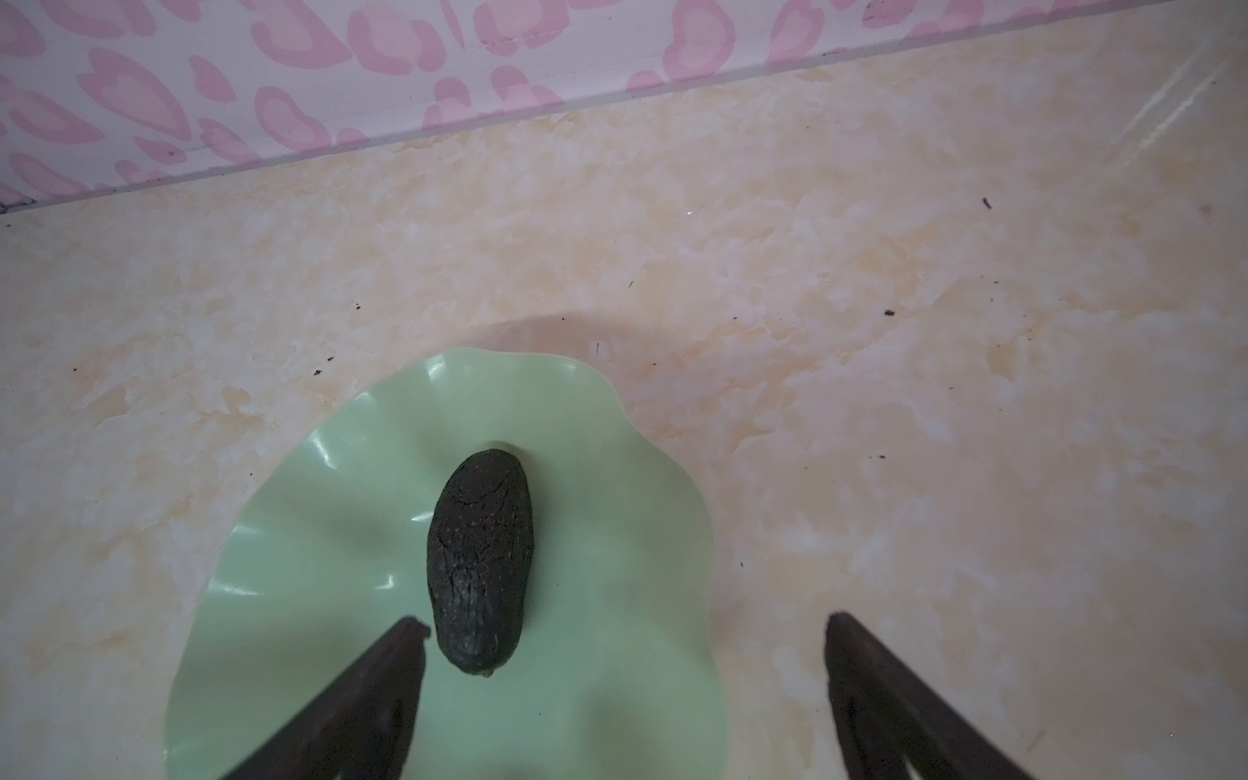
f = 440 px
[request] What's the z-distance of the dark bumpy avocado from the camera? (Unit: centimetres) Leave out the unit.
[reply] 19.9
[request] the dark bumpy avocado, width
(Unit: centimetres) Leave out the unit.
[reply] 4.6
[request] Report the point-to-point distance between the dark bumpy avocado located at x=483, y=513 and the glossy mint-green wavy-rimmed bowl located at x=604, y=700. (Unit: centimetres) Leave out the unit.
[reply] 9.5
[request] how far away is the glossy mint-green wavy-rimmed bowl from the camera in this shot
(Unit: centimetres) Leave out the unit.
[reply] 19.5
